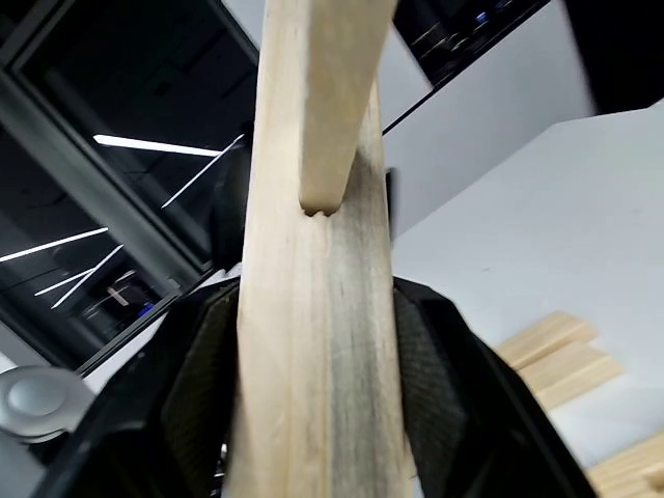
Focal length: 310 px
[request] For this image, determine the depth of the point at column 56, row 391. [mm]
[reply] Maybe 270mm.
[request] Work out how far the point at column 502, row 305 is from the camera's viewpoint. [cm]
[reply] The depth is 40.6cm.
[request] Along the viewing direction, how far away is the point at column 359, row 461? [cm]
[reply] That's 6.8cm.
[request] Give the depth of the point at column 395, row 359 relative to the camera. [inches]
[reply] I'd say 3.0in.
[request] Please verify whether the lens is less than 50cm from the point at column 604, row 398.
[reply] Yes.
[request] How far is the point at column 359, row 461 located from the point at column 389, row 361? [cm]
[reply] About 2.2cm.
